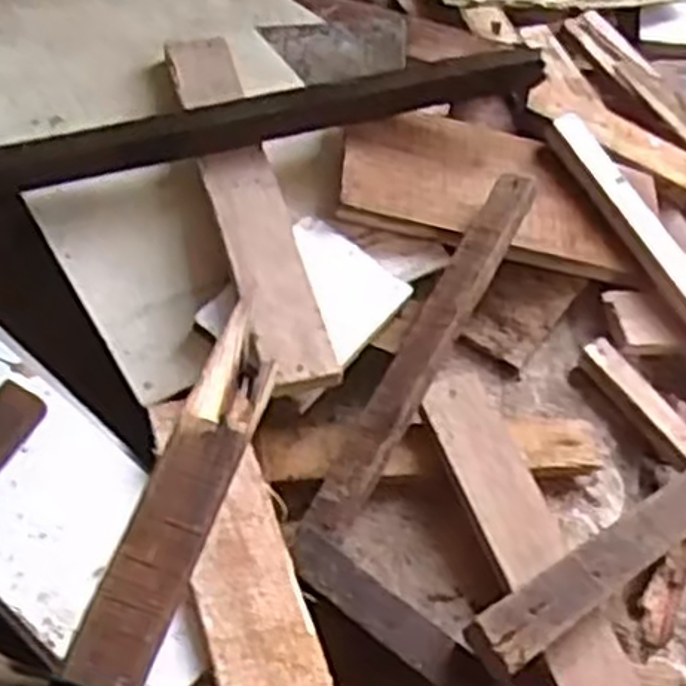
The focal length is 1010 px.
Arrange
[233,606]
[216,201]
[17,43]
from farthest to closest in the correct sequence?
[17,43] > [216,201] > [233,606]

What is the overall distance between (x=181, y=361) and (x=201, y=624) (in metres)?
0.196

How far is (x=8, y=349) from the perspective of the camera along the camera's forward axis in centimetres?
70.3

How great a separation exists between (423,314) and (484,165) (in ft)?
0.608

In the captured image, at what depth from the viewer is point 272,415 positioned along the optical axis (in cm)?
73.9

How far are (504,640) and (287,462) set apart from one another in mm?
196

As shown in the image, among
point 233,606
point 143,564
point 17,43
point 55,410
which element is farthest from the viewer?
point 17,43

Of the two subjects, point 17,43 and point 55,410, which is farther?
point 17,43

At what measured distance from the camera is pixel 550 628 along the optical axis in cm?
61.7

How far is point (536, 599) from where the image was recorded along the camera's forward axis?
627 millimetres

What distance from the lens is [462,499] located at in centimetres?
70.1

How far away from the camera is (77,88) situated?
815 mm

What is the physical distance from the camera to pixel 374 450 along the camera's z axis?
0.703m

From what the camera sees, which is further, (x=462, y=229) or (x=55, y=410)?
(x=462, y=229)

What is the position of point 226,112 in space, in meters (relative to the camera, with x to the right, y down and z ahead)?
(-0.090, -0.178, 0.769)

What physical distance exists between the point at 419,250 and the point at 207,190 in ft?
0.566

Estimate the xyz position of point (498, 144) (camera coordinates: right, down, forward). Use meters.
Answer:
(0.131, -0.167, 0.855)

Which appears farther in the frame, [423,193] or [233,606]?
[423,193]

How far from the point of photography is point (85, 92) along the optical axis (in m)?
0.814

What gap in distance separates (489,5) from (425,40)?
121mm

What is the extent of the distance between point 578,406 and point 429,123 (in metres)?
0.261

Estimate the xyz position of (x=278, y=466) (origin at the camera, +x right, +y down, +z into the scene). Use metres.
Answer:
(-0.046, 0.088, 0.715)

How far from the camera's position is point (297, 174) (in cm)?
78.6
